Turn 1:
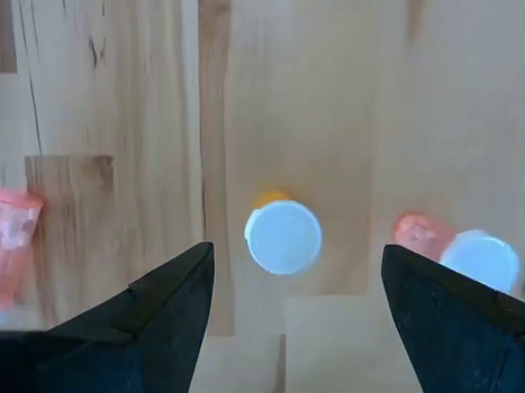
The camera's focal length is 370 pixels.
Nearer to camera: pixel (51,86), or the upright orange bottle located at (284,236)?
the upright orange bottle located at (284,236)

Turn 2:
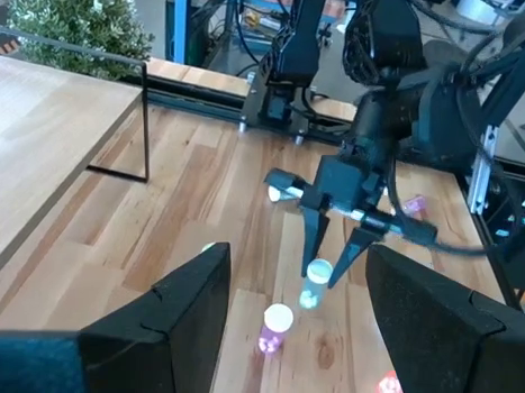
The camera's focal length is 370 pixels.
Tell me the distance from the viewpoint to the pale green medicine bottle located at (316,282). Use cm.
Roughly 39.7 centimetres from the viewpoint.

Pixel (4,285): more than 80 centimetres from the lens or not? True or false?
false

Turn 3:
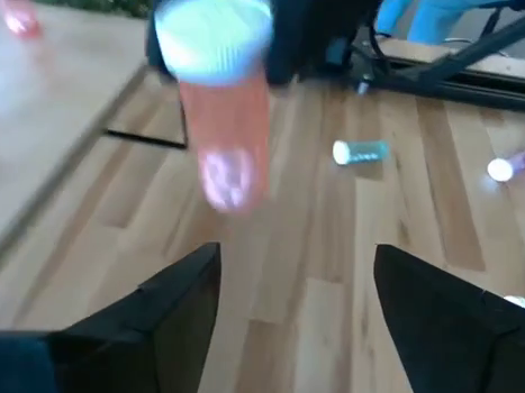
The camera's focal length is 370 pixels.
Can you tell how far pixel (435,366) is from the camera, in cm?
Depth: 7.4 centimetres.

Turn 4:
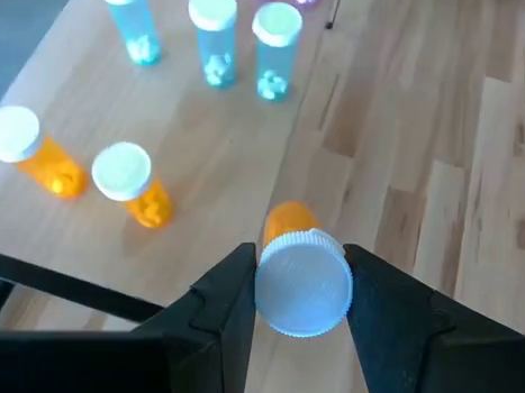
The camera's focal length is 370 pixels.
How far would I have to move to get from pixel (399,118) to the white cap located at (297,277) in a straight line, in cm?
Looks like 39.1 centimetres.

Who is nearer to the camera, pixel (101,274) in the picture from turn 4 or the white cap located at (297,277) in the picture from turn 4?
The closer one is the white cap located at (297,277) in the picture from turn 4.

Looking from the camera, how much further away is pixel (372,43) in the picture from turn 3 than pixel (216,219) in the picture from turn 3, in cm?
16.8 centimetres, approximately.

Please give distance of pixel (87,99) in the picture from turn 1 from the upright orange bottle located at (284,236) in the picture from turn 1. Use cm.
That's roughly 13.2 centimetres.

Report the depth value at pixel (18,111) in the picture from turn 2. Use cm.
That's 36.6 centimetres.

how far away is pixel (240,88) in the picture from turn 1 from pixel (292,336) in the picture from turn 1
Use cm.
I get 14.5 centimetres.

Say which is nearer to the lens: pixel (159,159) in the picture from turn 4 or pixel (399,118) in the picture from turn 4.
It looks like pixel (159,159) in the picture from turn 4 is nearer.

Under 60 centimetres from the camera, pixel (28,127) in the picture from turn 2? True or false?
true

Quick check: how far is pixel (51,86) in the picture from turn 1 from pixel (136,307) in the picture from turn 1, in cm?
Around 16.9 centimetres, point to point.

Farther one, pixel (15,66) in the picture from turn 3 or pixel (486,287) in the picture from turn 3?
Pixel (486,287) in the picture from turn 3 is deeper.

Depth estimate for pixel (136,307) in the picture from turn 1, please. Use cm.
Somewhere near 6.7 centimetres.

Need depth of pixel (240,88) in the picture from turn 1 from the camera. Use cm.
About 19.2 centimetres from the camera.

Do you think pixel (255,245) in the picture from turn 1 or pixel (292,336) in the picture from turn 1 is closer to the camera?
Pixel (255,245) in the picture from turn 1 is closer to the camera.

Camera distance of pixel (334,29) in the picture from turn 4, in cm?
About 47.8 centimetres.

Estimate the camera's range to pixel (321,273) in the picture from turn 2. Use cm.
I'd estimate 38.9 centimetres.

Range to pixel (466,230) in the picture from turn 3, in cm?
Estimated at 38.8 centimetres.

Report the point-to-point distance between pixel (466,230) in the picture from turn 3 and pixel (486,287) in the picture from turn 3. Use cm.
I'd say 6.7 centimetres.

